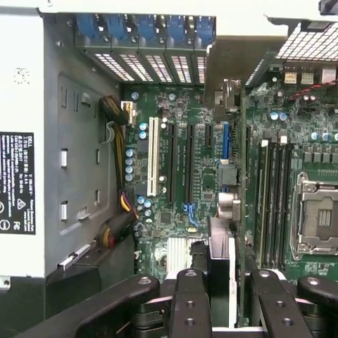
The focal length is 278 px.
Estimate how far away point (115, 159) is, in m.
0.30
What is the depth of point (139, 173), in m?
0.31
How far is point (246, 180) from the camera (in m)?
0.31
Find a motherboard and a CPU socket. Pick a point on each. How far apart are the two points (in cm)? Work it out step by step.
Motherboard: pixel (192, 184), depth ~ 31.5 cm
CPU socket: pixel (323, 210), depth ~ 31.5 cm
Gap across the image ~ 15.2 cm
Depth gap = 31.5 - 31.5 = 0.0 cm
Straight-line distance = sqrt(gap across the image**2 + depth gap**2) = sqrt(15.2**2 + 0.0**2) = 15.2 cm
